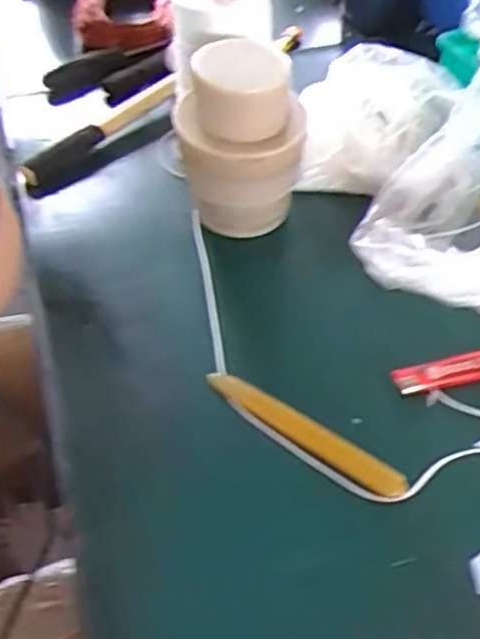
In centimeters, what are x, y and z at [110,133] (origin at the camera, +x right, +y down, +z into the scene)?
(-13.8, -19.9, 72.2)

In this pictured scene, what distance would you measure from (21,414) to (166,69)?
2.021 feet

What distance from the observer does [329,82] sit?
70.1cm

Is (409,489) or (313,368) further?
(313,368)

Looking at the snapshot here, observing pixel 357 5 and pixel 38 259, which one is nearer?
pixel 38 259

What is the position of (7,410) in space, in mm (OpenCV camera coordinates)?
(-371, 145, 1096)

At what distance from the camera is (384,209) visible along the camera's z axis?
624 mm

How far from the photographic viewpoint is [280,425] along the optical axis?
0.49 metres

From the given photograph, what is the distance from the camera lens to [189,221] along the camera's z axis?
25.50 inches

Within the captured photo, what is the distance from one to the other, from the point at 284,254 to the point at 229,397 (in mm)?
176

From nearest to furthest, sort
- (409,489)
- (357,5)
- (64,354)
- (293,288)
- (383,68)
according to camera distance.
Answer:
1. (409,489)
2. (64,354)
3. (293,288)
4. (383,68)
5. (357,5)

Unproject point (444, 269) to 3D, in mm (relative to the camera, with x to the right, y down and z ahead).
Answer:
(169, -41, 540)

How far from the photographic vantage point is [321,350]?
559mm

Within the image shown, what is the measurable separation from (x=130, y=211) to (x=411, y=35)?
527mm

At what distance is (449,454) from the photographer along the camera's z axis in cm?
47.9

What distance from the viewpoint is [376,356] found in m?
0.55

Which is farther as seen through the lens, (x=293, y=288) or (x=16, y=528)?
(x=16, y=528)

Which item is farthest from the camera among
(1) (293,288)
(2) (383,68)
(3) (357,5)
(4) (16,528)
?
(4) (16,528)

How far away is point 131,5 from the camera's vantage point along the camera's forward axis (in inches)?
35.40

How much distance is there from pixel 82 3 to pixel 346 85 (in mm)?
390

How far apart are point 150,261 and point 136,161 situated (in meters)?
0.15

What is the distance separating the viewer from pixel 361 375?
1.766 ft

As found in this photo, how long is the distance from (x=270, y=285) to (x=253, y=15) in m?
0.24
